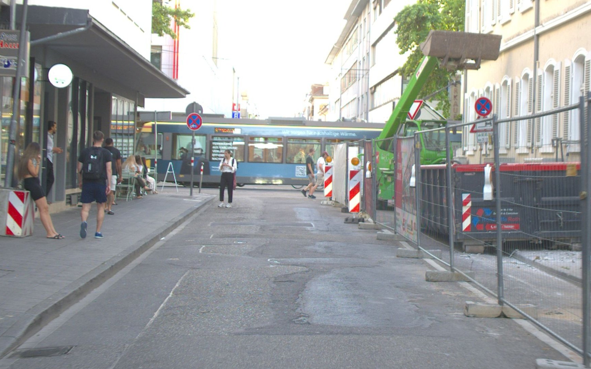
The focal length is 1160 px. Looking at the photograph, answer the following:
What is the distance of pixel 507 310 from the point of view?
455 inches

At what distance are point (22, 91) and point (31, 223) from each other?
3.54 meters

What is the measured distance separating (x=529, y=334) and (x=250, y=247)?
9.24 metres

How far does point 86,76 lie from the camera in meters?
27.9

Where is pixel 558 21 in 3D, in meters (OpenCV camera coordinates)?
(6.51, -4.01, 28.83)

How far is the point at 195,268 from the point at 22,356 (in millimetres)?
6872

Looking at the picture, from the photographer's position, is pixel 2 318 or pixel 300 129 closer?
pixel 2 318

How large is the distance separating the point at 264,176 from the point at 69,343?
146 feet

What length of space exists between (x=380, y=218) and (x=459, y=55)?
274 inches

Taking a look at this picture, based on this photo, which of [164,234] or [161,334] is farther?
[164,234]

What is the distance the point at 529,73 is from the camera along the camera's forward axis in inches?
1295

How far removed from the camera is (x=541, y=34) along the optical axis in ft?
101

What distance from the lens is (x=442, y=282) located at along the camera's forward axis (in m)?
15.0

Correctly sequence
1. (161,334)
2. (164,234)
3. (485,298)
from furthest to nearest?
(164,234) → (485,298) → (161,334)

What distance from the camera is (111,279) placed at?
14.5m

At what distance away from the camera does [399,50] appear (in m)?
71.3

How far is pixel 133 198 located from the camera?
33357 mm

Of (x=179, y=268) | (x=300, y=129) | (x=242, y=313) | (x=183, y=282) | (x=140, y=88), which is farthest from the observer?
(x=300, y=129)

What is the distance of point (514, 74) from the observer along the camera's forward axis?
115 feet

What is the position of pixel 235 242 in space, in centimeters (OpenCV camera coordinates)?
(-106, 101, 2035)

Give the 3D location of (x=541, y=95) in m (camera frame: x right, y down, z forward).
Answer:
(6.55, -2.36, 31.04)

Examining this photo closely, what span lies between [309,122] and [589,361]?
45.8 meters

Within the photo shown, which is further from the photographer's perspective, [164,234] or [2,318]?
[164,234]
